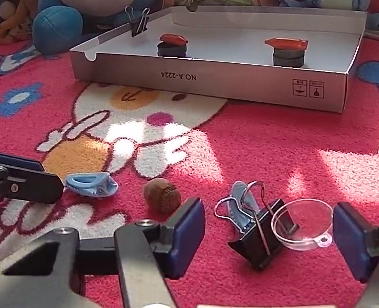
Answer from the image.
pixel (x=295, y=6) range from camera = 47.7 cm.
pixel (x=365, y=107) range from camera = 29.2 cm.
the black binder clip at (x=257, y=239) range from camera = 18.3 cm.
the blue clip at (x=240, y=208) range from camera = 21.0 cm.
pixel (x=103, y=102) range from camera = 36.2 cm.
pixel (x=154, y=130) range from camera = 30.4 cm.
